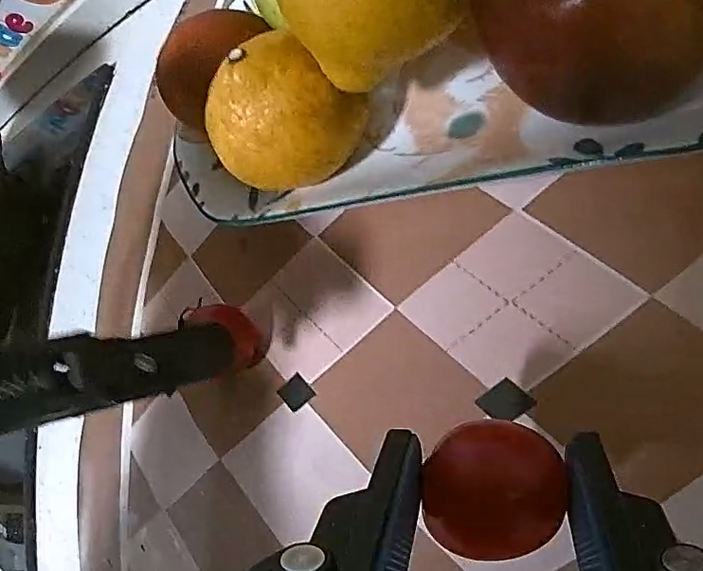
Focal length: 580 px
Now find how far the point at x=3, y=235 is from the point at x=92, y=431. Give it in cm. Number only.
20.8
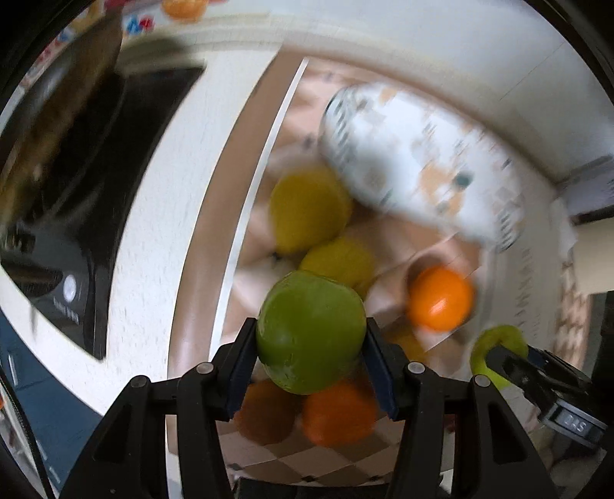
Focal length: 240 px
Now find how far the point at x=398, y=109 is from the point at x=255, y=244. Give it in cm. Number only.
23.0
